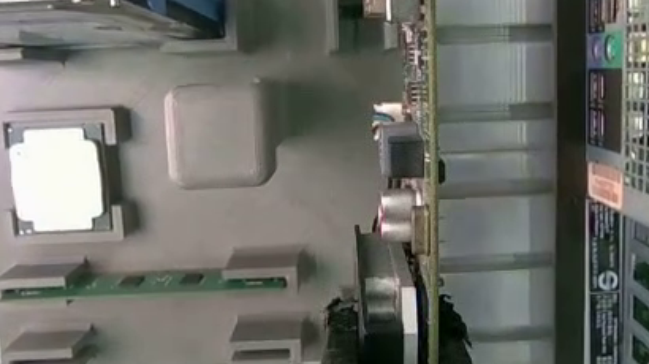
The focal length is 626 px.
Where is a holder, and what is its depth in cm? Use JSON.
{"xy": [222, 138], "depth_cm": 17.4}
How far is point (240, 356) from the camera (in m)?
0.31
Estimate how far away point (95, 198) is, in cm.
29.9
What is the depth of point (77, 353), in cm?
30.3
